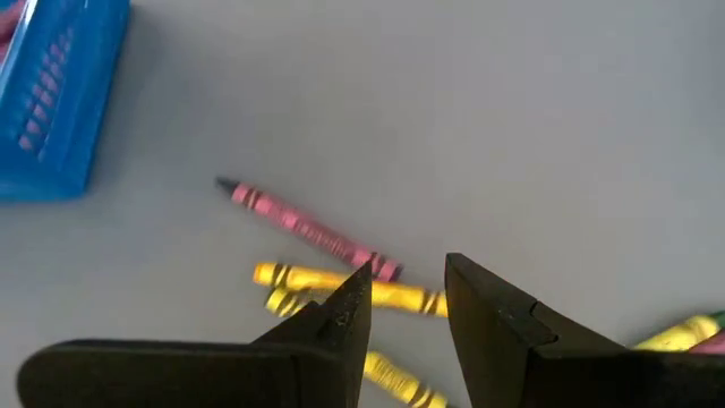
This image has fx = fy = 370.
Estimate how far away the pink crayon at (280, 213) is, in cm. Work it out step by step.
Real size: about 9.4 cm
Edge pixels: (216, 179), (398, 276)
Size in pixels = sqrt((398 - 216)^2 + (276 - 179)^2) = 206 px
Distance = focal length * real size / size in pixels = 370 * 9.4 / 206 = 16.9 cm
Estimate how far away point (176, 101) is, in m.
0.19
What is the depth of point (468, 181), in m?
0.17
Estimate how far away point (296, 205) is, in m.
0.17
